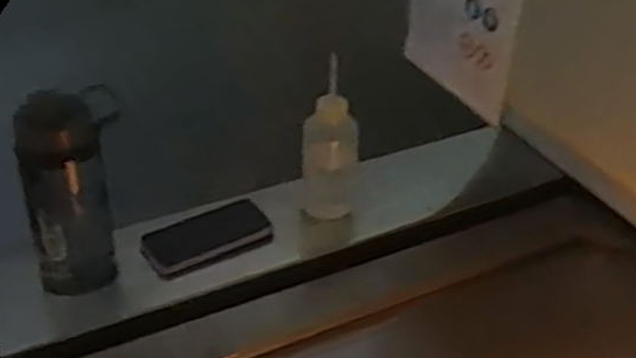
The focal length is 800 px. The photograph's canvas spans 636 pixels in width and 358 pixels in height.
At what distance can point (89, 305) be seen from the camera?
92.5 cm

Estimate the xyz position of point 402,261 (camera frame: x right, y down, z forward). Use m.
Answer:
(0.105, 0.102, 0.987)

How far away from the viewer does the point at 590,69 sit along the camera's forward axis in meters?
0.79

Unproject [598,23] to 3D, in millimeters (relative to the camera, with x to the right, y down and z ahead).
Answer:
(270, -149, 756)

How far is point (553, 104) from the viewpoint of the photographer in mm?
835

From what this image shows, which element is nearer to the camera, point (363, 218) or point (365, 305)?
point (365, 305)

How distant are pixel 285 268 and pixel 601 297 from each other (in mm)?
386

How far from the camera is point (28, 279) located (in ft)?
3.12

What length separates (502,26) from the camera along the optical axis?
2.811 feet

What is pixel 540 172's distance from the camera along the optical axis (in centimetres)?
110.7

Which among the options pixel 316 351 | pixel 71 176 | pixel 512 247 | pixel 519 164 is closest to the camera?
pixel 71 176

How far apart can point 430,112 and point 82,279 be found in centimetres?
51.8

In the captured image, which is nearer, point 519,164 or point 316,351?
point 316,351

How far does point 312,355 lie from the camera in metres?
0.91

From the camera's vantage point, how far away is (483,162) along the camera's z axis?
44.46 inches

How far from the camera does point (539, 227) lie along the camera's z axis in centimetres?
103.6

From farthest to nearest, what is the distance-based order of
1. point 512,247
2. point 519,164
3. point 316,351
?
point 519,164 > point 512,247 > point 316,351

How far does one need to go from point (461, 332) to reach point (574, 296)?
14.9 centimetres

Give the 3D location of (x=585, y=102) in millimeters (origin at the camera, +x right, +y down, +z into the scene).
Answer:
(276, -79, 812)

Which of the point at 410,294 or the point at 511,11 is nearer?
the point at 511,11

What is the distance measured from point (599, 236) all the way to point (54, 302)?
67.5 cm

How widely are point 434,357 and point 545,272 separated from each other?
17.8 centimetres

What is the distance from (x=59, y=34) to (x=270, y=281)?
0.40m
